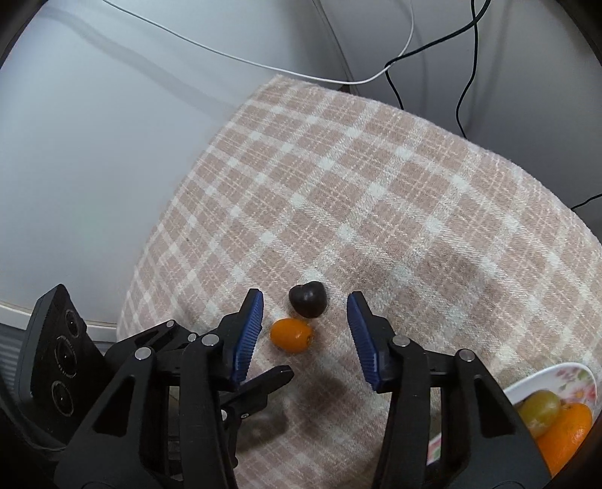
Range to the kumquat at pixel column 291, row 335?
The z-distance from the camera to the kumquat at pixel column 291, row 335 is 137 millimetres.
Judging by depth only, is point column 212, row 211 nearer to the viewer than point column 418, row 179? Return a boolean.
false
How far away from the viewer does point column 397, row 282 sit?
Along the camera's viewing axis, point column 397, row 282 is 134 millimetres out.
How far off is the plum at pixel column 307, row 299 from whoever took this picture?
The depth of the plum at pixel column 307, row 299 is 139 millimetres.
